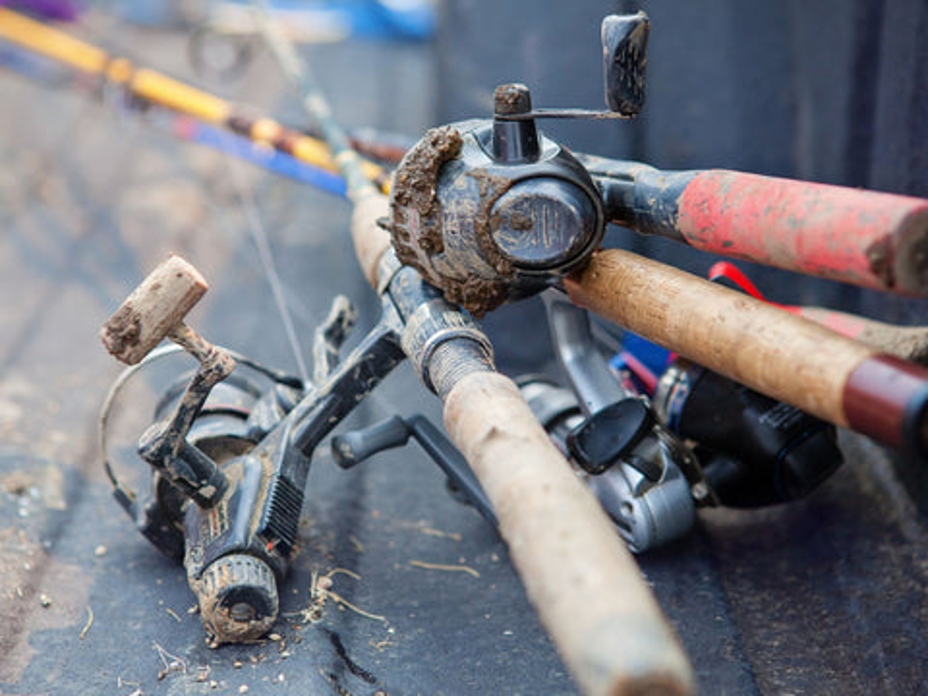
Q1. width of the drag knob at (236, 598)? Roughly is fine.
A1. About 3 cm

